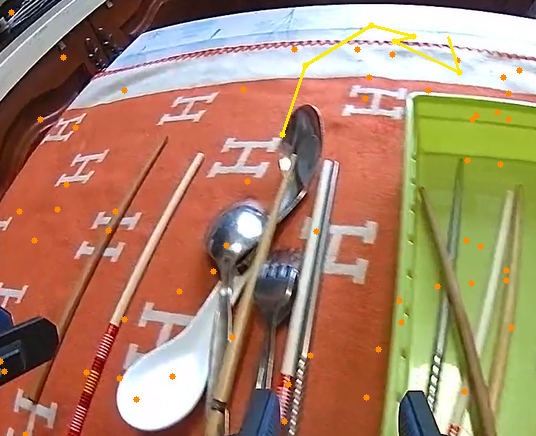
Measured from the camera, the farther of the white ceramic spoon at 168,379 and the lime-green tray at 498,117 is the lime-green tray.
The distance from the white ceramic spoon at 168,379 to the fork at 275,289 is 75 mm.
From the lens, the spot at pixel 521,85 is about 316 mm away.
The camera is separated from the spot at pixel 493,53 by 354 mm.
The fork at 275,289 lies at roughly 220 mm from the camera.
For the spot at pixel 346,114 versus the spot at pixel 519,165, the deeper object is the spot at pixel 346,114.
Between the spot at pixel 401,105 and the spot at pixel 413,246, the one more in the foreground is the spot at pixel 413,246.
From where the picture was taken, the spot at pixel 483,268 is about 213 mm away.
